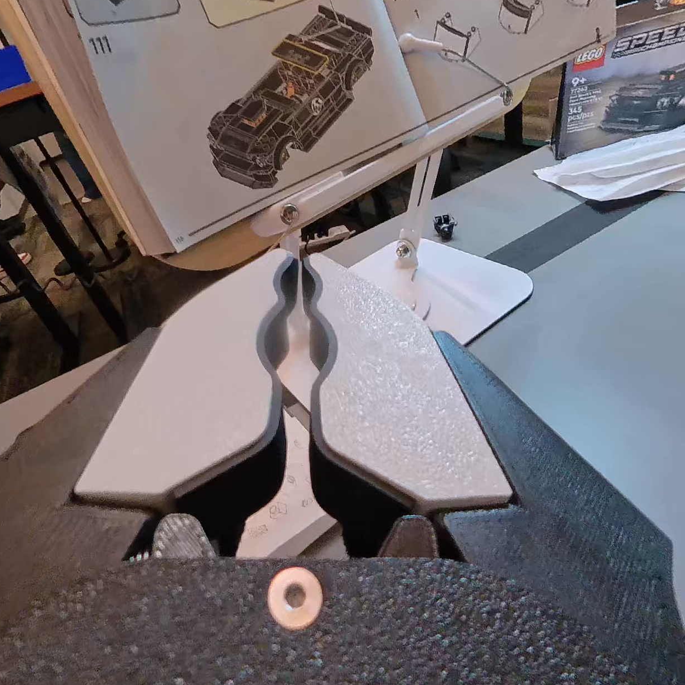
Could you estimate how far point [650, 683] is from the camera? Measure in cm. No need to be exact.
approx. 5cm

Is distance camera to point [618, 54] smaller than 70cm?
yes

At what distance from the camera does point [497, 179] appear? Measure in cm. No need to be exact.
approx. 57cm

